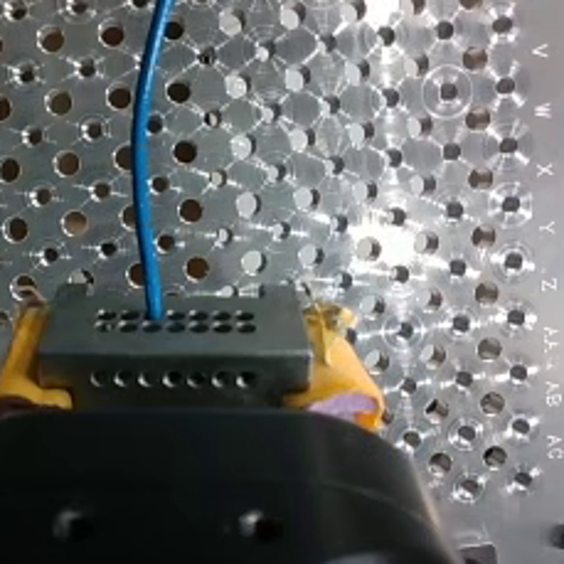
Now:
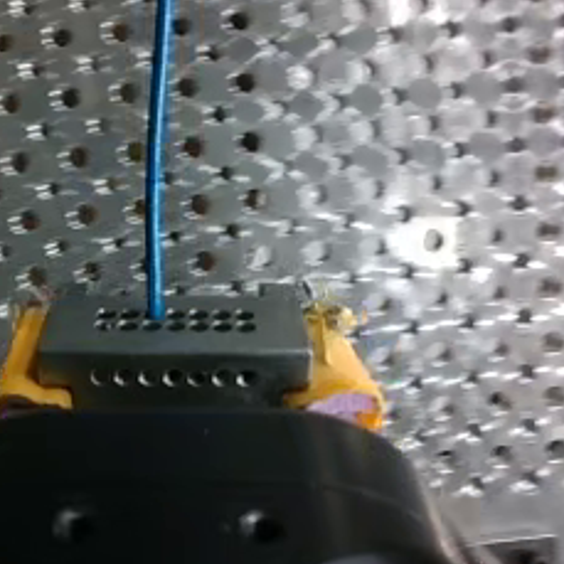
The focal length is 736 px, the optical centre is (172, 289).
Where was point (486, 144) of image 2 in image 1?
[418, 151]
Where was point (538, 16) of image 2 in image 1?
[474, 21]
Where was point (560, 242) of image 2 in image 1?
[494, 248]
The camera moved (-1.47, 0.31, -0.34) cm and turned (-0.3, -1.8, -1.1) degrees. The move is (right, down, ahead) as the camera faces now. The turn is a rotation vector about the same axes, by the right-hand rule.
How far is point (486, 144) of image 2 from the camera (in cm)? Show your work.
Same point in image 1: (418, 151)
Lens distortion: small
Corrected for the turn = (418, 151) rotated by (0.3, 1.8, 1.1) degrees = (447, 150)
Shift in x = 447 - 486 = -39 px
Pixels from centre = 447 - 172 = 275 px
Depth = (focal length * move right - pixels from centre * move ahead) / shift = (736 * (-1.47) - 275 * (-0.34)) / (-39) = (-1081.92 - (-93.5)) / (-39) = -988.42 / (-39) = 25.3 cm
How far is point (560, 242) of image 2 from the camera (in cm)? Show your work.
Same point in image 1: (494, 248)
Lens distortion: small
Corrected for the turn = (494, 248) rotated by (0.3, 1.8, 1.1) degrees = (523, 250)
Shift in x = 523 - 560 = -37 px
Pixels from centre = 523 - 172 = 351 px
Depth = (focal length * move right - pixels from centre * move ahead) / shift = (736 * (-1.47) - 351 * (-0.34)) / (-37) = (-1081.92 - (-119.34)) / (-37) = -962.58 / (-37) = 26.0 cm
